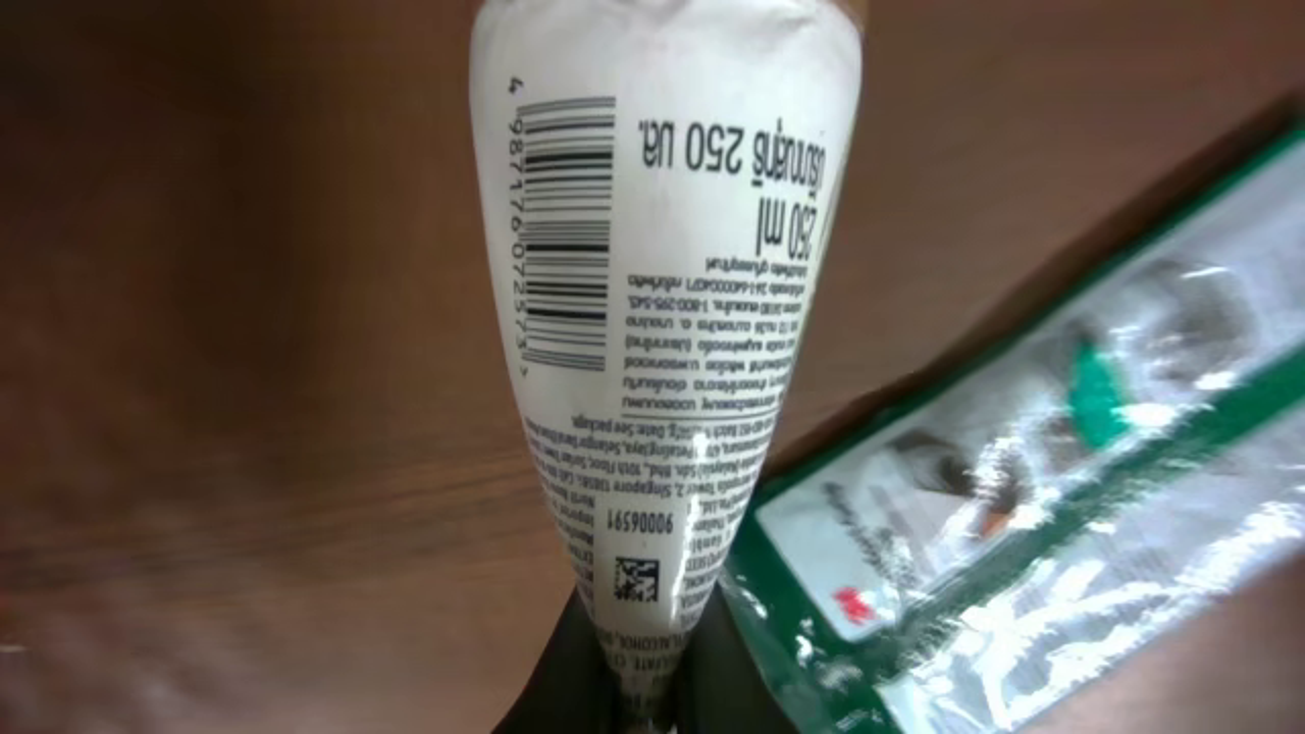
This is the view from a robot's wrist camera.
Input: Using depth, how far is the barcode @ (567,125) from the pale green packet @ (1063,498)? Round it.
Output: 24 cm.
Input: Please report the distance between the lens and the pale green packet. Round it.
Output: 24 cm.
Input: Length of the barcode @ (567,125) (longest side)? Round it.
Output: 3 cm.
Input: What is the depth value of the barcode @ (567,125)? Round it.
Output: 7 cm.
